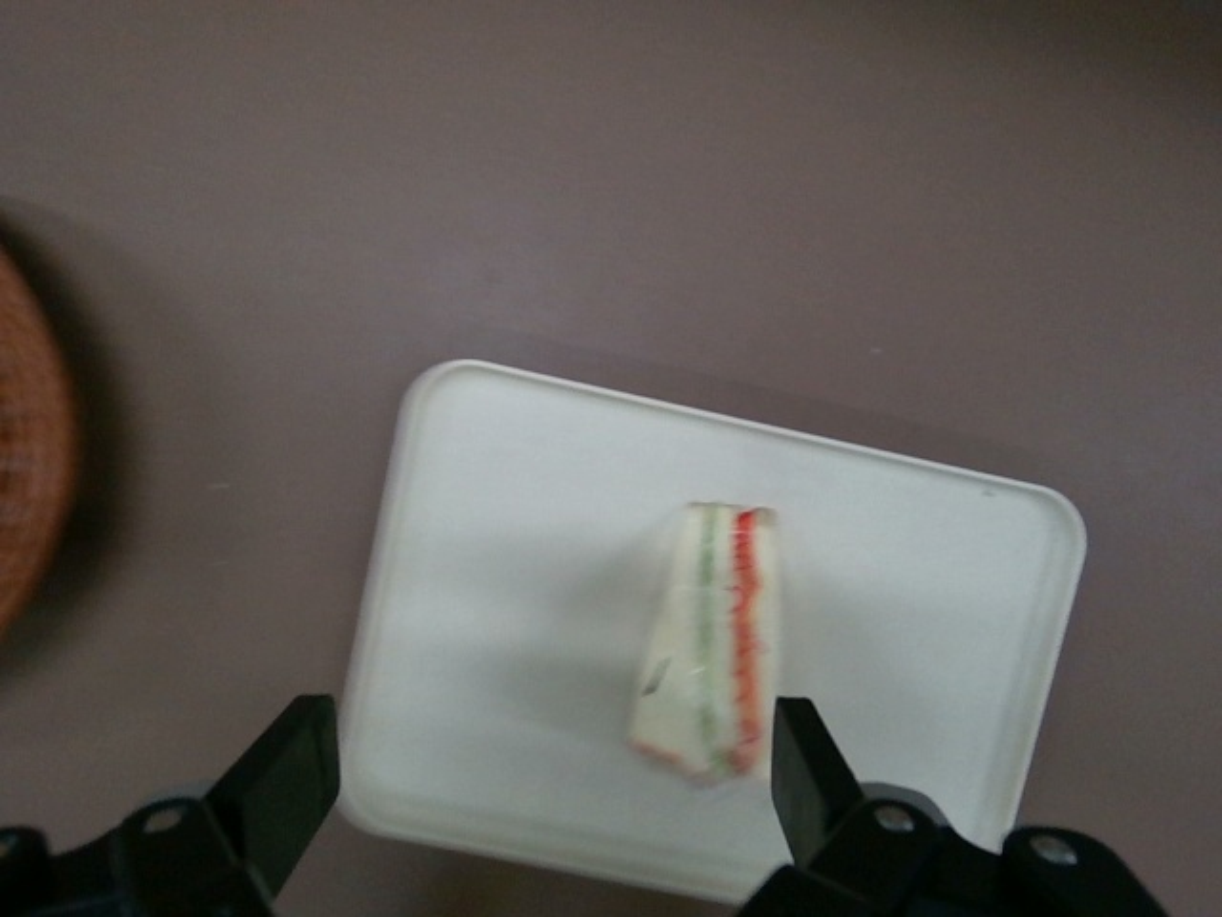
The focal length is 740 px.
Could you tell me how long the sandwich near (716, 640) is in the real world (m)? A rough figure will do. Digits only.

0.15

